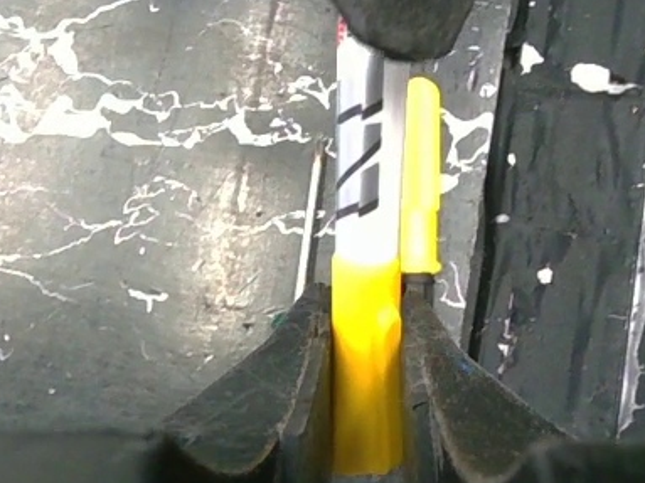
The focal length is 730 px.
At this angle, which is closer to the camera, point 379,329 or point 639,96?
point 379,329

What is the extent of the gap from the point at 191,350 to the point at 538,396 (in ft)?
0.48

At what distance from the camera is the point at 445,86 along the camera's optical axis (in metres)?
0.31

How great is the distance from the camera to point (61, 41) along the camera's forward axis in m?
0.32

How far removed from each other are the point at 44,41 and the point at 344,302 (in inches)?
10.38

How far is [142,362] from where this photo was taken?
0.31 metres

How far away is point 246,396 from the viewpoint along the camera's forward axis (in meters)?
0.09

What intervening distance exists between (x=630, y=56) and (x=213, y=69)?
184 mm

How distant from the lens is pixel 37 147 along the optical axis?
31.9cm

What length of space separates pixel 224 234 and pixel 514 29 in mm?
157

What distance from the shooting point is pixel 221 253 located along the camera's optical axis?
1.020ft

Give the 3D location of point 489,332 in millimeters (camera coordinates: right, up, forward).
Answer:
(71, -38, 305)

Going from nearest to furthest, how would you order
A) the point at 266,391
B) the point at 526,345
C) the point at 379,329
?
the point at 266,391 < the point at 379,329 < the point at 526,345

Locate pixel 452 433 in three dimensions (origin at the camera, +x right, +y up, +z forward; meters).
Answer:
(0.013, -0.020, 0.075)

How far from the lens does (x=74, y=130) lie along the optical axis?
1.047ft

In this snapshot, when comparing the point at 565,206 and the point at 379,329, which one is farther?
the point at 565,206

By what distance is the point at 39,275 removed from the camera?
31.4 centimetres

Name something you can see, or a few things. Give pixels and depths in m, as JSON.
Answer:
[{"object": "white marker", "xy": [371, 155], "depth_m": 0.102}]
